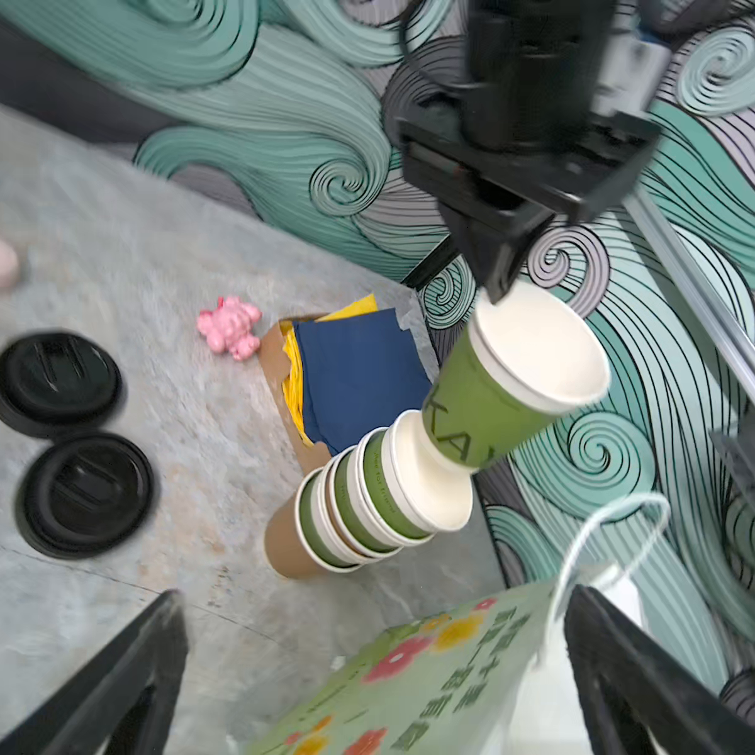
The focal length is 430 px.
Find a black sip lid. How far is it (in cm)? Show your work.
Pixel: (54, 379)
Endpoints: (40, 332), (66, 433)
Size in the image = √((66 − 40)² + (433 − 332)²) = 104 px
True size ≈ 8.0 cm
Distance = focal length × true size / size in the image = 430 × 8.0 / 104 = 33.1 cm
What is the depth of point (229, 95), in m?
0.548
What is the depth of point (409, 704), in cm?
24.6
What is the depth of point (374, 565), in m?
0.489
